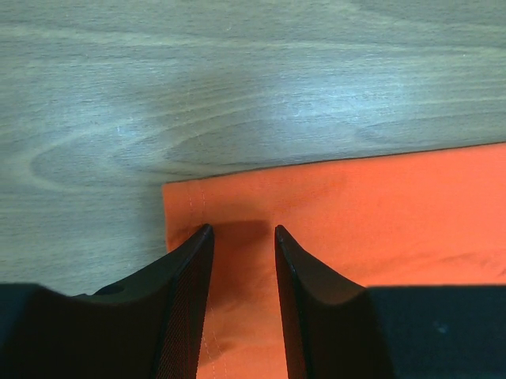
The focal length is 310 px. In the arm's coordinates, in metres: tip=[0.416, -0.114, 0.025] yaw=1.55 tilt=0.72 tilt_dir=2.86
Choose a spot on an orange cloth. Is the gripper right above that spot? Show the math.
Orange cloth: pixel (409, 219)
Where the gripper would land: (239, 227)
Gap right in the image ~ 0.096 m
Gap up in the image ~ -0.001 m
Image right, in the arm's axes = (cos(yaw), sin(yaw)) = (cos(1.55), sin(1.55)) = (0.021, 1.000)
Image up, in the arm's axes = (-sin(yaw), cos(yaw)) = (-1.000, 0.021)
Move = gap right * image right + gap up * image up = 0.096 * (0.021, 1.000) + (-0.001) * (-1.000, 0.021) = (0.003, 0.096) m
Target = tip + move = (0.416, -0.114) + (0.003, 0.096) = (0.419, -0.018) m
Distance to move = sqrt(0.003**2 + 0.096**2) = 0.096 m
Lined up (within 0.02 m)? 0.096 >= 0.02, so no
